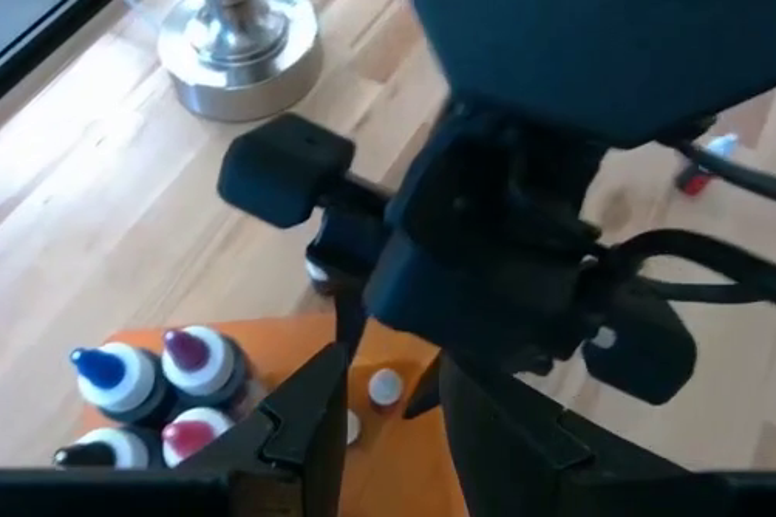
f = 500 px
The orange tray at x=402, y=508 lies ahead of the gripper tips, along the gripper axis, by 12.0 cm.
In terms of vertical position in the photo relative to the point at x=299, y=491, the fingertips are further up.
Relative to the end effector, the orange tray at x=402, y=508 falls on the right.
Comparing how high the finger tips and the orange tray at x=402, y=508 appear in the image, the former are higher.
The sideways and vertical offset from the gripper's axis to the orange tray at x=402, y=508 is 1.5 cm right and 15.6 cm down.
